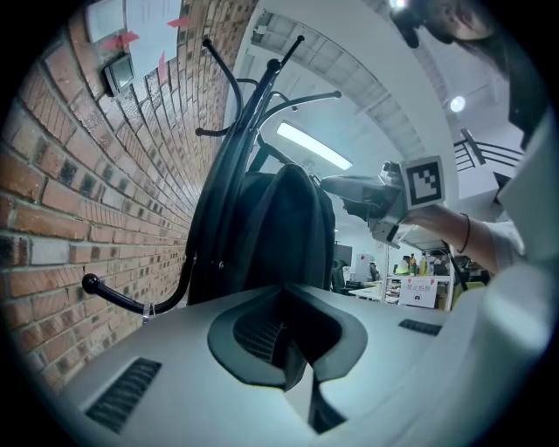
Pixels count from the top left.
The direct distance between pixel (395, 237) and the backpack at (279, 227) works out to 20.4 cm.
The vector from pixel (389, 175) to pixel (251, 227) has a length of 22.8 cm.
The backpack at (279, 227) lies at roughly 16.9 cm from the camera.
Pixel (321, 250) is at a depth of 16.5 cm.
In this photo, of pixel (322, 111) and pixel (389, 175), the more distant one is pixel (322, 111).
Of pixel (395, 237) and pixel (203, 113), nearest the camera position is pixel (395, 237).
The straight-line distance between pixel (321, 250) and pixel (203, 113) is 109.7 cm.
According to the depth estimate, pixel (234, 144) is 19.5 cm from the camera.
